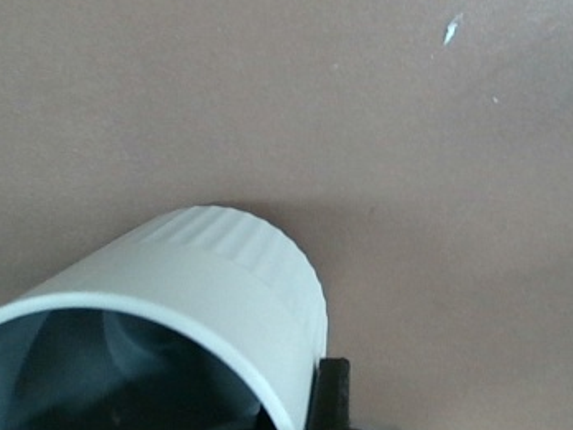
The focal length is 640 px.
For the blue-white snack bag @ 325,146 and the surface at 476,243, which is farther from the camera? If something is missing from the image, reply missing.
missing
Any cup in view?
yes
